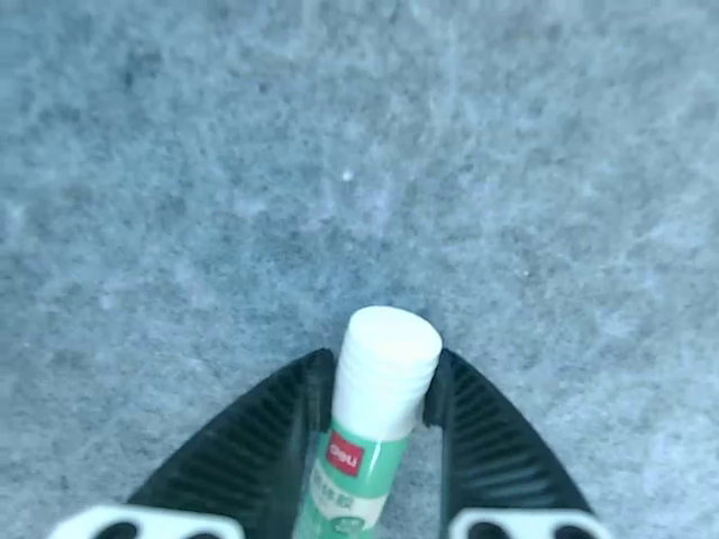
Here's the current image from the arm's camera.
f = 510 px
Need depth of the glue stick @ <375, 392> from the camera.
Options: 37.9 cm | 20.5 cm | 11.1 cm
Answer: 11.1 cm
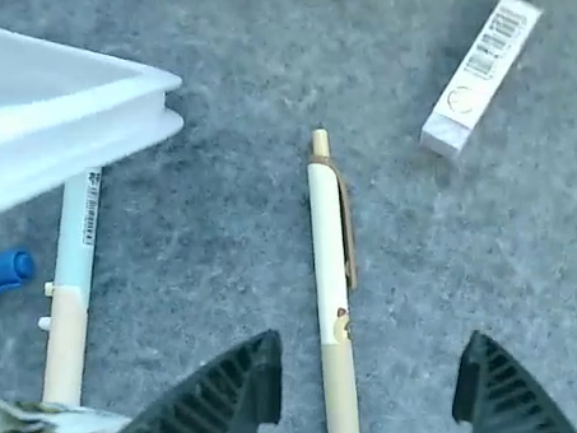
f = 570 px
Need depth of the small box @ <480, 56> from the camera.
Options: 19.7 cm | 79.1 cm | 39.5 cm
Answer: 19.7 cm
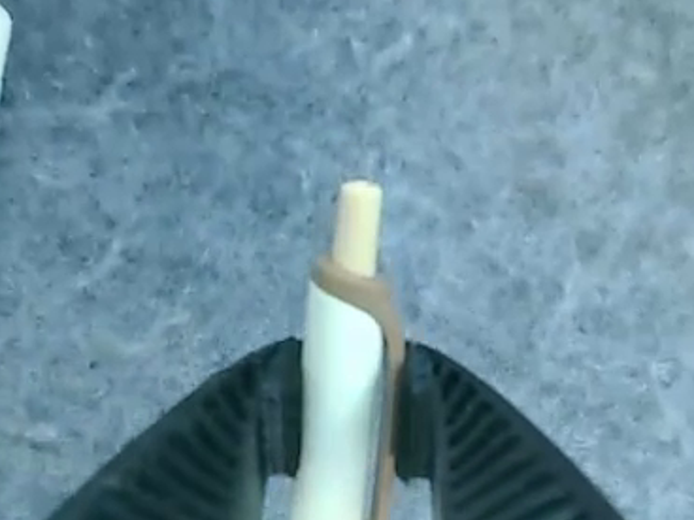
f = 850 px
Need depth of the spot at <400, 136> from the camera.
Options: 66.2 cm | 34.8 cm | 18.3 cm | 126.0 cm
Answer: 18.3 cm
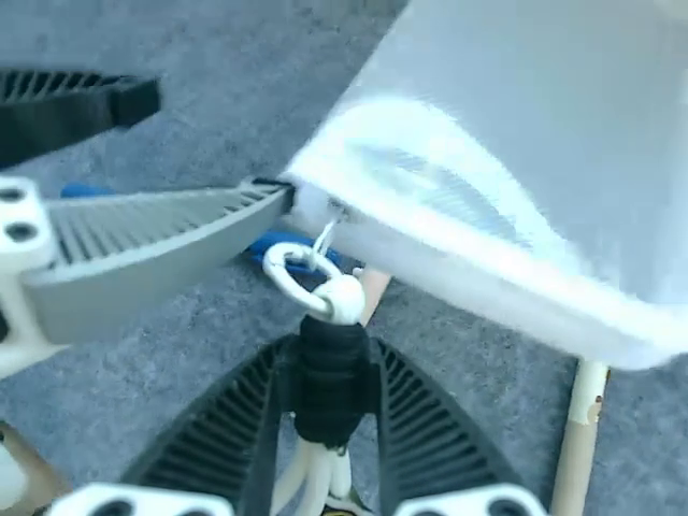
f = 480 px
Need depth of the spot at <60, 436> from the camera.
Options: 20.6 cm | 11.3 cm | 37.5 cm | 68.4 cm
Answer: 20.6 cm
